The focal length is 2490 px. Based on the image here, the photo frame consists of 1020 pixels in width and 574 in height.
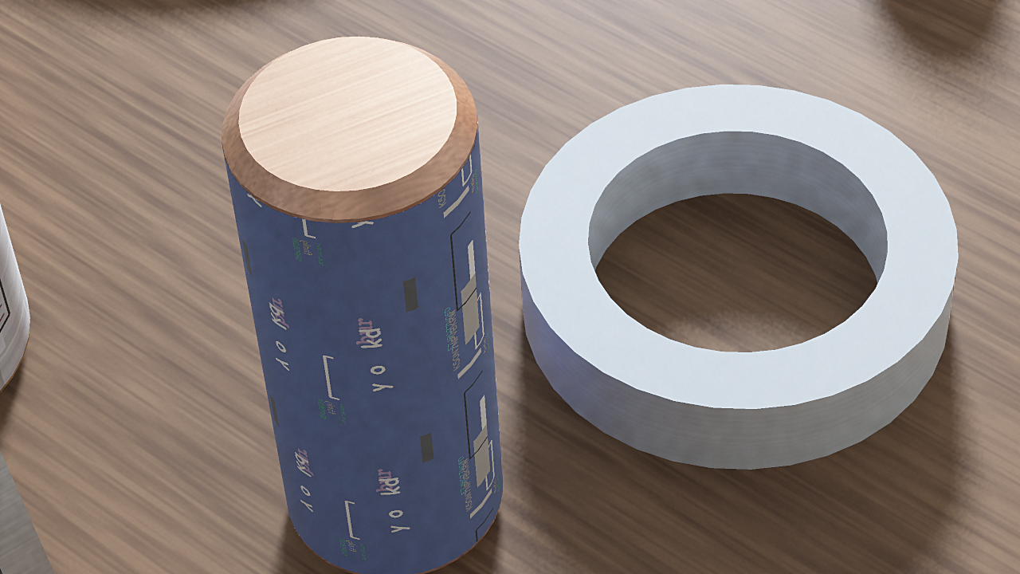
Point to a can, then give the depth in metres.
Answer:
(370, 299), 0.516 metres

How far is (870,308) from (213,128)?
198 mm

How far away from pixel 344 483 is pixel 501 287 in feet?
0.35

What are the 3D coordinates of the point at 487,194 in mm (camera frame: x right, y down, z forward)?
(-6, -25, 679)

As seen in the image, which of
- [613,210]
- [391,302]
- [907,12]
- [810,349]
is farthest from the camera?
[907,12]

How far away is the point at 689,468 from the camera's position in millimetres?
615

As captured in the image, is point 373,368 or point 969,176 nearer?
point 373,368

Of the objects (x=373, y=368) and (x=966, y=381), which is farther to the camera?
(x=966, y=381)

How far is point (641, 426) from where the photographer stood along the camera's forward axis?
2.007 ft

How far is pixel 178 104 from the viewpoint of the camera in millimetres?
707

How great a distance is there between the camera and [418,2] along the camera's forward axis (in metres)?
0.73

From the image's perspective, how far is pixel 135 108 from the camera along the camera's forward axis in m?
0.71

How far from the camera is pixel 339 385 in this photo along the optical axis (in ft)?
1.76

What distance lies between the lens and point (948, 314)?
626 mm

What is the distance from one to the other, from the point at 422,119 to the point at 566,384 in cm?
13.3

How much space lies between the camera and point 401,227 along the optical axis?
50.2 cm

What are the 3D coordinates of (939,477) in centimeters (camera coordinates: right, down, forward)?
(10.5, 4.7, 61.0)

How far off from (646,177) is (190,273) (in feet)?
0.41
